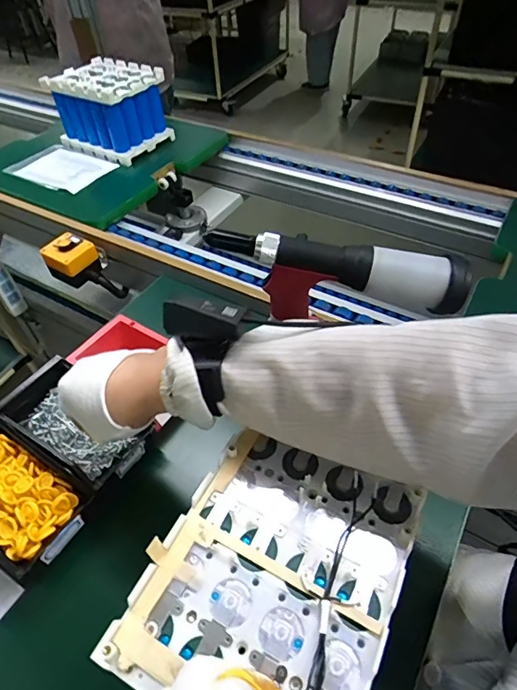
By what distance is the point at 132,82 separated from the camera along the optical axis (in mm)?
974

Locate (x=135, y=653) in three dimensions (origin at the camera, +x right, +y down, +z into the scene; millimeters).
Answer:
(-87, 217, 308)

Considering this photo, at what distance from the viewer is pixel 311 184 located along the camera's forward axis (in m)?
1.039

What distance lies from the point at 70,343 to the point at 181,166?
63.9 cm

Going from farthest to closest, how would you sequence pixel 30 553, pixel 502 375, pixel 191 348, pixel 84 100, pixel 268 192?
pixel 268 192 > pixel 84 100 > pixel 30 553 > pixel 191 348 > pixel 502 375

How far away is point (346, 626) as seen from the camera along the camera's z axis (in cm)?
31.7

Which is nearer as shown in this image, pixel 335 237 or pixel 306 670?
pixel 306 670

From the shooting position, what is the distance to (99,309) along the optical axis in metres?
1.367

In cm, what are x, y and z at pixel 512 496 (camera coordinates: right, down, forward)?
(18.3, 10.9, 31.5)

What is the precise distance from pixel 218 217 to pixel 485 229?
2.252 ft

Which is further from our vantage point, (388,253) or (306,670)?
(388,253)

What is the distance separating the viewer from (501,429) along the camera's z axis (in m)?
0.270

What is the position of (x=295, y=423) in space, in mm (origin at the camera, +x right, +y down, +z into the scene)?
(30, 63, 352)

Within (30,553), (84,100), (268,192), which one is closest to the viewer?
(30,553)

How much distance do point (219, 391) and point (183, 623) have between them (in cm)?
17.3

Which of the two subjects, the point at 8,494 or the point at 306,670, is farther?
the point at 8,494

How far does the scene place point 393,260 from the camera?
1.543 feet

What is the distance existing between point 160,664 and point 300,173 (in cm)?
98.7

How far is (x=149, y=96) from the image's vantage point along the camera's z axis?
1013 millimetres

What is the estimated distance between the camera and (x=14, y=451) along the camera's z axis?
528 mm

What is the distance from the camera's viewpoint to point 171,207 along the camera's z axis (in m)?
1.056

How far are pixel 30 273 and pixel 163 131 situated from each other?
0.709 m

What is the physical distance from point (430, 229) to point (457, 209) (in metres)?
0.064
